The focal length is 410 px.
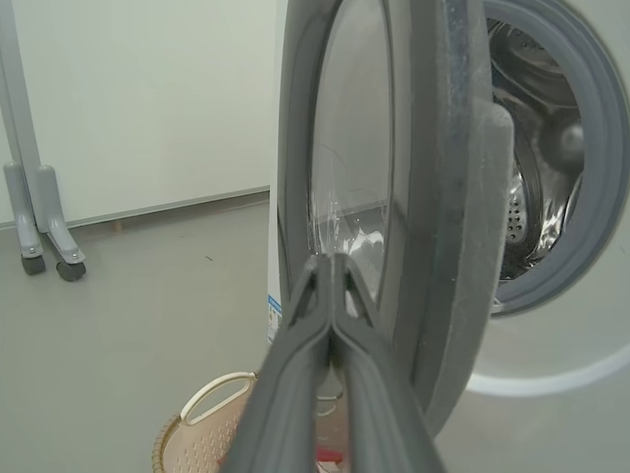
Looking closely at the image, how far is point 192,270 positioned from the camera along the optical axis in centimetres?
115.8

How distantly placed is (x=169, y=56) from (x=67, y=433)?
0.947 metres

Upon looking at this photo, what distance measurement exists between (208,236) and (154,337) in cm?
53.0

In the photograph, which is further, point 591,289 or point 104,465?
point 104,465

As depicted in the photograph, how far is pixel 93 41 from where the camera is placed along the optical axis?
1007 millimetres

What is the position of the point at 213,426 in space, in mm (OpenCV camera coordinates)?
(-140, 259, 528)

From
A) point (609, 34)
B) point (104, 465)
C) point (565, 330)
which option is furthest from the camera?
point (104, 465)

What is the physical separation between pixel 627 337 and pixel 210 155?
1153 mm

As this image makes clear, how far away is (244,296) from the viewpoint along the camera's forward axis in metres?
1.054

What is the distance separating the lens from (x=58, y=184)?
3.412 feet

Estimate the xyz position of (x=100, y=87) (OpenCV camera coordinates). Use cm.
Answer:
(-55.0, -38.0, 103.8)

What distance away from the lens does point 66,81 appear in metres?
0.991

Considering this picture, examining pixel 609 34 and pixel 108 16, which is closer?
pixel 609 34

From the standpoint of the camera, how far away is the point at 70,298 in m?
1.024

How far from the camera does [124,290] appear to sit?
106.9cm

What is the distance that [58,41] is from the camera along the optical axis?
96.5 cm

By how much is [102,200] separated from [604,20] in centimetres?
114.8

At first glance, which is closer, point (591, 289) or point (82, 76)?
point (591, 289)

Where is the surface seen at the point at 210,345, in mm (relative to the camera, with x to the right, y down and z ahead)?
(-234, 241, 871)

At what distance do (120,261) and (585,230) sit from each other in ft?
4.000

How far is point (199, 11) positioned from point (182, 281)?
0.746 m

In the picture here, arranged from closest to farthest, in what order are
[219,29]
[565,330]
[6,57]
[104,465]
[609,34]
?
[609,34], [565,330], [104,465], [6,57], [219,29]

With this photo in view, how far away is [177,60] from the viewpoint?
112.9 cm
